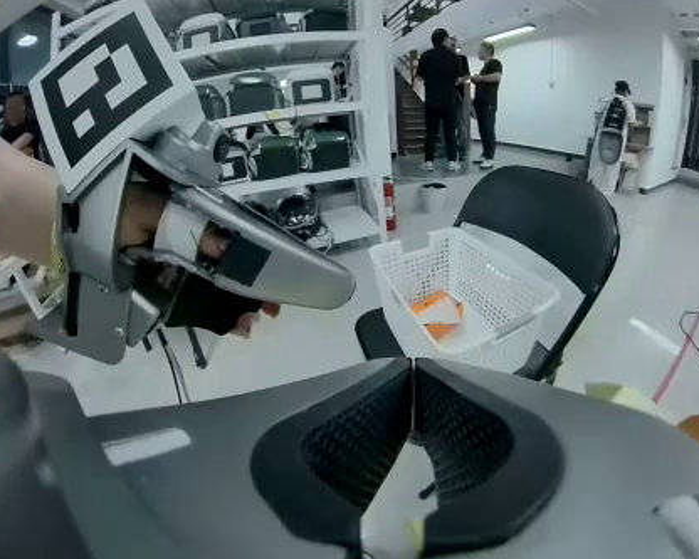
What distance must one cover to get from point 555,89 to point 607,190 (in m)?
2.204

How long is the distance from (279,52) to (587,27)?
14.694 feet

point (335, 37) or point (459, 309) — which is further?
point (335, 37)

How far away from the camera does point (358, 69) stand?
1.461 meters

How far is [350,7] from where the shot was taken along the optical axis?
3.588 ft

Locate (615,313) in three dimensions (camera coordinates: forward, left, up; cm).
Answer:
(88.2, -133.4, -24.7)

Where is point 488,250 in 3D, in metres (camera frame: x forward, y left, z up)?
(0.509, -0.306, 0.057)

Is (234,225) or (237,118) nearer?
(234,225)

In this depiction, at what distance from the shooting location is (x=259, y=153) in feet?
4.634

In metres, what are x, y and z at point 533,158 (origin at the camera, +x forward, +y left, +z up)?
(3.133, -2.959, 1.935)

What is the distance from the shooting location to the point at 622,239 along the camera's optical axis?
131.1cm

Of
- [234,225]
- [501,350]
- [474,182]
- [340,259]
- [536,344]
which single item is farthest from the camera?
[474,182]

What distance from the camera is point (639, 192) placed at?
1943 millimetres

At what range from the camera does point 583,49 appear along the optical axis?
1.780 metres

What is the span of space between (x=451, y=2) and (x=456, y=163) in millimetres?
4195

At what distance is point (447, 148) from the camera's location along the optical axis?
250.8cm

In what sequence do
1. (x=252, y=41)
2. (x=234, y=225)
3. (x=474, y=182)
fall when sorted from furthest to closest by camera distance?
(x=474, y=182) → (x=252, y=41) → (x=234, y=225)

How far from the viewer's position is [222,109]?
1310 millimetres

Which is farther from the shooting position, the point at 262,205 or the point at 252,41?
the point at 262,205

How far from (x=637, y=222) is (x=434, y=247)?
2664mm

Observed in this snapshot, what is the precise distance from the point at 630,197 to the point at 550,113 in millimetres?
2167

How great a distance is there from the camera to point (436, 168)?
106.42 inches

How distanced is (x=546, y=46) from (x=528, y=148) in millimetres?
1991
